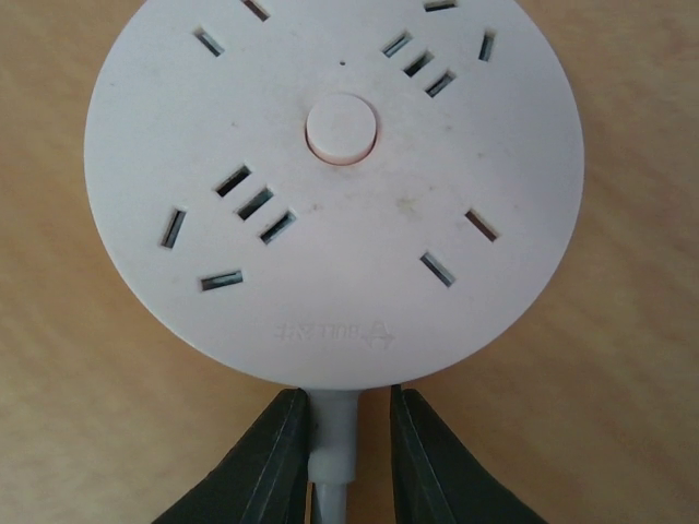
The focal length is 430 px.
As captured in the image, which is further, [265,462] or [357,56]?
[357,56]

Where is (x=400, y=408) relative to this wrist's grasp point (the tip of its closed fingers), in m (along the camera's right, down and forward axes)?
(0.010, -0.006, -0.014)

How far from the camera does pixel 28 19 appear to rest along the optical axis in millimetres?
118

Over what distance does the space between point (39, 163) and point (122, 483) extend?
0.082 meters

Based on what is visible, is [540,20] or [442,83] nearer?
[442,83]

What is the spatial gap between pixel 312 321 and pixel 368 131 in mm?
37

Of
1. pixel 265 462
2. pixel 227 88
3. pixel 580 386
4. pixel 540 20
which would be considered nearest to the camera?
pixel 265 462

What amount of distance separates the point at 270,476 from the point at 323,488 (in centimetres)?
3.1

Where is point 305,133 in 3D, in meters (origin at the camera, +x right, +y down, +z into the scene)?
(-0.008, -0.024, 0.083)

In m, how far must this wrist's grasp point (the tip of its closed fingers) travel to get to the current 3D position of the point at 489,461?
0.037

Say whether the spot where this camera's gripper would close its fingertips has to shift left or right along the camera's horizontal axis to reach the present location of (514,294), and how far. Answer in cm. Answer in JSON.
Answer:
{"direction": "right", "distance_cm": 3.1}

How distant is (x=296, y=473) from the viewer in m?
0.082

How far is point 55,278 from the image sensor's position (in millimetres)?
104

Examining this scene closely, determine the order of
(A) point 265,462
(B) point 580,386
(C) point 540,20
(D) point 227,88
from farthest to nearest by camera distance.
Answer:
1. (C) point 540,20
2. (B) point 580,386
3. (D) point 227,88
4. (A) point 265,462

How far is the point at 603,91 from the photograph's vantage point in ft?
0.404

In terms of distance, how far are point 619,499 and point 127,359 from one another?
0.122 m

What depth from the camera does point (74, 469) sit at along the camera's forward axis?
3.78 inches

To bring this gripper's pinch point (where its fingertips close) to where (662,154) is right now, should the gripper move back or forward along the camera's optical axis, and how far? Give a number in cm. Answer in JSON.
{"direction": "forward", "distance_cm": 2.5}

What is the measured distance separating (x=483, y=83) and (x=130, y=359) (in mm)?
101

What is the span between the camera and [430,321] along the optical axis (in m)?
0.078

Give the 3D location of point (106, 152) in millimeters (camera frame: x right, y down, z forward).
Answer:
(-46, -20, 81)

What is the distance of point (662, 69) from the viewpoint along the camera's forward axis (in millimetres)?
126

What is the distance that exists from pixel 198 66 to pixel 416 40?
45 millimetres

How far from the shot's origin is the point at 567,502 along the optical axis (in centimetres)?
10.0

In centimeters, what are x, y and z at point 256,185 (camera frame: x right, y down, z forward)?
(-1.7, -1.4, 8.0)

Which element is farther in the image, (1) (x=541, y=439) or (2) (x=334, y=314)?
(1) (x=541, y=439)

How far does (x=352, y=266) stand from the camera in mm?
78
